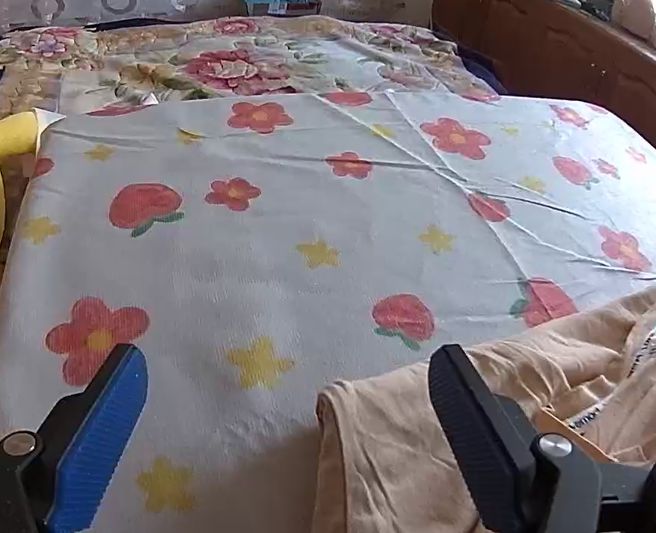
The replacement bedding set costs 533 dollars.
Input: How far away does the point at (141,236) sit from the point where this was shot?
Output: The depth is 25.3 centimetres.
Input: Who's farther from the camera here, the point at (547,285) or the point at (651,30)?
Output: The point at (651,30), it's more distant.
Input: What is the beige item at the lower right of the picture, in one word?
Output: Cloth
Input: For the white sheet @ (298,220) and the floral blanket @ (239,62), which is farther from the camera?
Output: I'd go with the floral blanket.
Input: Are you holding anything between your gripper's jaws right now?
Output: No, the gripper's jaws are open with nothing held between them.
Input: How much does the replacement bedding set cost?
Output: 533 dollars
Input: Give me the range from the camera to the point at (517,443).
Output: 7.7 centimetres, roughly.
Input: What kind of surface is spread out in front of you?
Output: A white sheet printed with fruit, flowers and stars
